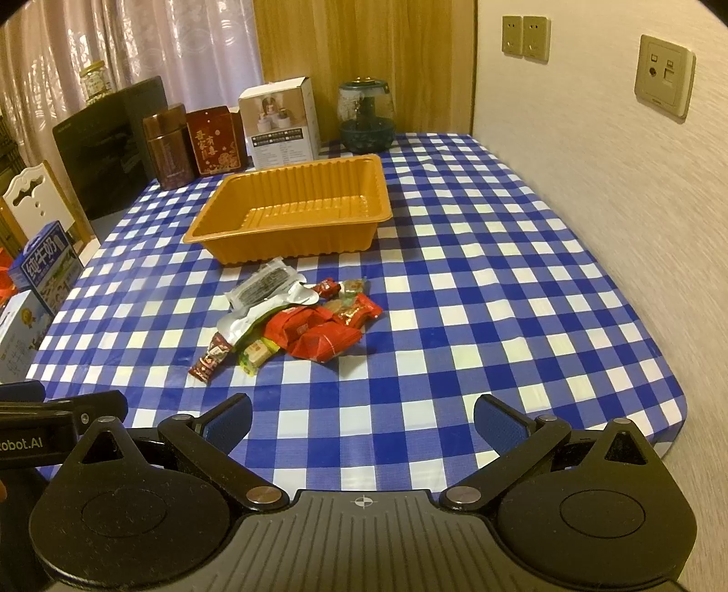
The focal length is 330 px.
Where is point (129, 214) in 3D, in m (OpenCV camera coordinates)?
(-0.533, -0.229, 0.618)

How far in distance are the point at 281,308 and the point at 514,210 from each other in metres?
0.402

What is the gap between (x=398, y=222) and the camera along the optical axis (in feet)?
1.621

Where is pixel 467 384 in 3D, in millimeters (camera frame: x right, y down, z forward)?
(95, 63, 299)

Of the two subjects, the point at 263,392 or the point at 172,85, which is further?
the point at 172,85

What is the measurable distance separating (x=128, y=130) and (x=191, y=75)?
2.570 ft

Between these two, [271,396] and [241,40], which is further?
[241,40]

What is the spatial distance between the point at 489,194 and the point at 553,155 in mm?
140

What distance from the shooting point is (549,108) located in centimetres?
43.2

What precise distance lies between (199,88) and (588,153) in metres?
1.640

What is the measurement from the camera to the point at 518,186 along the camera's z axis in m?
0.560

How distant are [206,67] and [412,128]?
3.849ft

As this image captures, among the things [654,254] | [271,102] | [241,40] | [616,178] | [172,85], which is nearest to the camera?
[654,254]

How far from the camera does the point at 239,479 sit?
6.1cm

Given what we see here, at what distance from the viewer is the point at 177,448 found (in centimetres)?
6.9

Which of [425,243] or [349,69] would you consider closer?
[425,243]

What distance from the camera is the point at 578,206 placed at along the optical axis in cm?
43.5

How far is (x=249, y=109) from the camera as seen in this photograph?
22.30 inches

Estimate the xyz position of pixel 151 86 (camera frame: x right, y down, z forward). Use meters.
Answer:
(-0.685, -0.738, 0.752)

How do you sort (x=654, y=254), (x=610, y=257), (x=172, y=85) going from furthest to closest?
(x=172, y=85) → (x=610, y=257) → (x=654, y=254)

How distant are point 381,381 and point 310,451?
0.092m

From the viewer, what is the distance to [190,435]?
0.076 meters

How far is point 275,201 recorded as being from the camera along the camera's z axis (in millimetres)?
557
